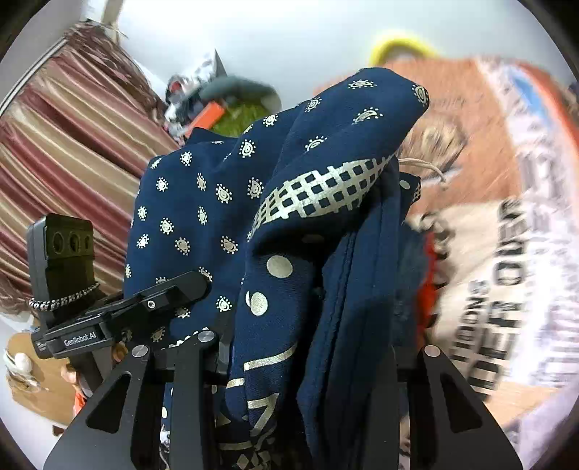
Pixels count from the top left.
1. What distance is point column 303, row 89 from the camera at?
118.4 cm
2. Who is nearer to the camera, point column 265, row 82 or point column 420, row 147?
Point column 420, row 147
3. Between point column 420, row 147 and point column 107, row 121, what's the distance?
193.1 cm
